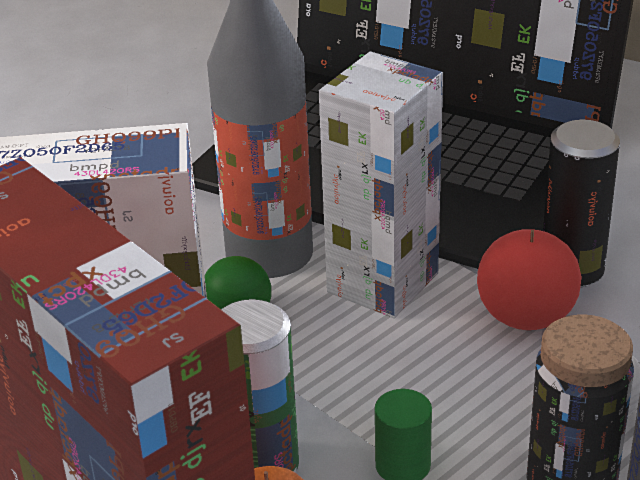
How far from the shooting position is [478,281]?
40.02 inches

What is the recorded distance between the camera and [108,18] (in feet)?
4.924

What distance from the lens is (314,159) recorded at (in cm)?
121.9

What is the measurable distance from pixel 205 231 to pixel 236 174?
0.417ft

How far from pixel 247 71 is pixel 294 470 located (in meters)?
0.301

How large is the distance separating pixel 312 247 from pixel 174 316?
50.6 cm

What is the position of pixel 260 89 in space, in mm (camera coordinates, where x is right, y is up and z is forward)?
(-45, 114, 987)

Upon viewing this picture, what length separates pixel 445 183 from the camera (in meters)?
1.179

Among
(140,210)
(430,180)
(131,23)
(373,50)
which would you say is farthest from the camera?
(131,23)

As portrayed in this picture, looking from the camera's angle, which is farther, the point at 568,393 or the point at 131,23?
the point at 131,23

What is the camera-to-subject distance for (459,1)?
1246 millimetres

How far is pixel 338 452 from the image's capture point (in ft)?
3.043

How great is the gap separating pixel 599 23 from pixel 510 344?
34.6 cm

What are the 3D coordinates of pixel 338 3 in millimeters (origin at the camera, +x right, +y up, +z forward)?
(19, 239, 1310)

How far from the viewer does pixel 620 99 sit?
1.312m

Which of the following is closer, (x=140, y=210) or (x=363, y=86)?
(x=140, y=210)

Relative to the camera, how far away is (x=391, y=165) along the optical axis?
3.146 feet
